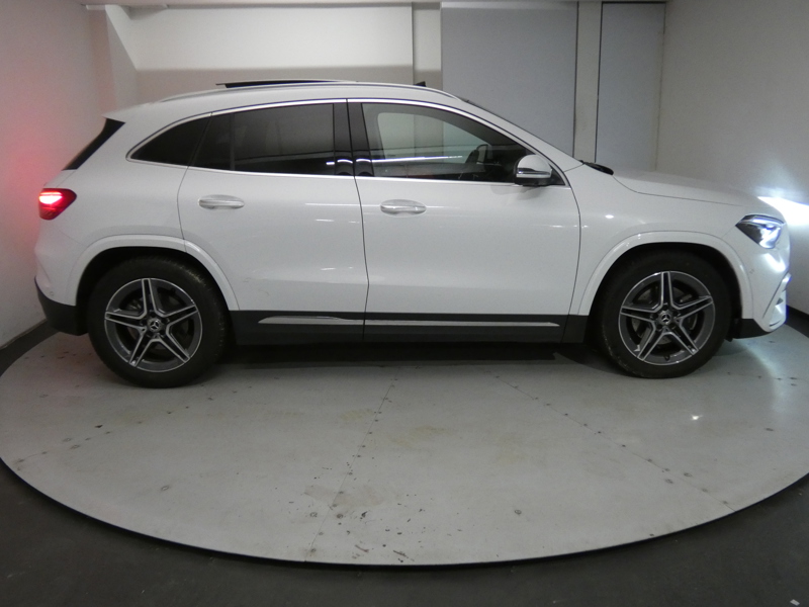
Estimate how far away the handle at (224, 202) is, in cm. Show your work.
Edges: (198, 202), (244, 202)
Physical size ≈ 23.3 cm
Size in pixels = 244 − 198 = 46 px
Focal length ≈ 700 px
Distance = focal length × physical size ÷ size in pixels = 700 × 23.3 ÷ 46 = 354.6 cm
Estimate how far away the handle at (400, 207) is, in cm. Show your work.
Edges: (380, 207), (425, 207)
Physical size ≈ 23.3 cm
Size in pixels = 425 − 380 = 45 px
Distance = focal length × physical size ÷ size in pixels = 700 × 23.3 ÷ 45 = 362.4 cm
